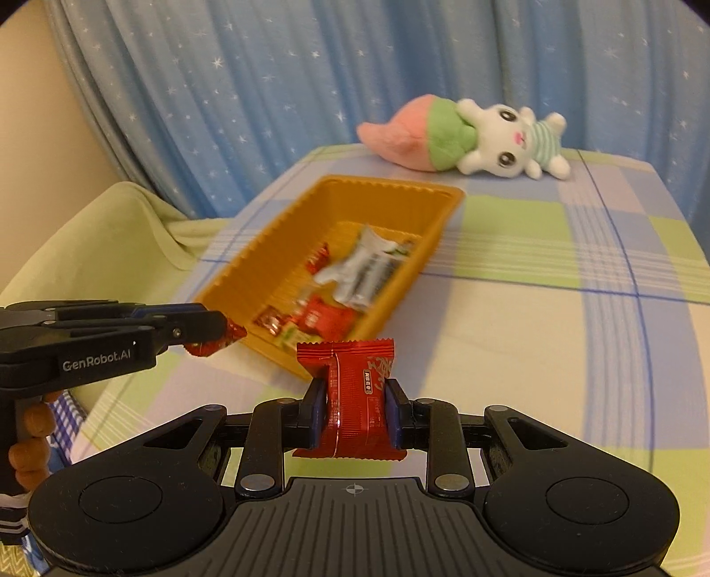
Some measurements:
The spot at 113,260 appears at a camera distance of 1003 mm.
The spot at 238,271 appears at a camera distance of 374 mm.
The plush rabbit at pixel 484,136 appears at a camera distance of 433 mm.
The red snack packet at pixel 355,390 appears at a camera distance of 130 mm.
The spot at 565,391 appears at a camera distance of 233 mm.
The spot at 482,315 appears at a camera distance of 312 mm.
